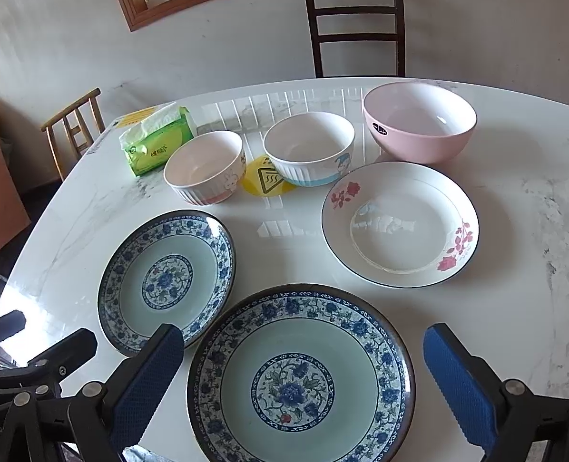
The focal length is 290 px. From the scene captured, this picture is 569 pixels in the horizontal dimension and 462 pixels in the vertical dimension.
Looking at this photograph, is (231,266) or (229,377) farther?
(231,266)

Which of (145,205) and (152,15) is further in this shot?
(152,15)

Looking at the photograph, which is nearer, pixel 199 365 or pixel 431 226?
pixel 199 365

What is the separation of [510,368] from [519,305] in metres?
0.068

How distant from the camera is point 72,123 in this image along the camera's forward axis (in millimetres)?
1158

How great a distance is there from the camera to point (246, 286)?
1.009 ft

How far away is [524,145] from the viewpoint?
35.4 centimetres

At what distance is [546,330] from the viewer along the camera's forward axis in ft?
0.640

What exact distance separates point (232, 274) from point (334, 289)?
0.339 ft

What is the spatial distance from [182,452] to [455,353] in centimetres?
26.5

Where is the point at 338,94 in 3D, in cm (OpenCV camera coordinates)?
(10.3, -27.2, 52.8)

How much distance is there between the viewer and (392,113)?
0.370 metres

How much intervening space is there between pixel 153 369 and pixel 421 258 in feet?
0.894

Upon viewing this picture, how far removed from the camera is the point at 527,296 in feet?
0.731

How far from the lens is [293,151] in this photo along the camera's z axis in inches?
15.52

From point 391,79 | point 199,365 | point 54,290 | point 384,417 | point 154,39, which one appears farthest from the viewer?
point 154,39

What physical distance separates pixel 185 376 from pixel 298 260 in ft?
0.566

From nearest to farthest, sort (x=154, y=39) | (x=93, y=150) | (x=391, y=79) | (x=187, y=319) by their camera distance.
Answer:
(x=187, y=319) → (x=391, y=79) → (x=93, y=150) → (x=154, y=39)

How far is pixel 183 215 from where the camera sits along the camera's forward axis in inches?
14.48

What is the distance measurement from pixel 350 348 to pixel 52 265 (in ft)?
1.710

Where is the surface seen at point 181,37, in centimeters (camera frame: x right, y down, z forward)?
(-45.4, -82.7, 99.4)

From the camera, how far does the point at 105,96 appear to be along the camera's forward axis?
1.225 metres

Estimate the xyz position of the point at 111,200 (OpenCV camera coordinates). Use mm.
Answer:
(-322, -58, 474)
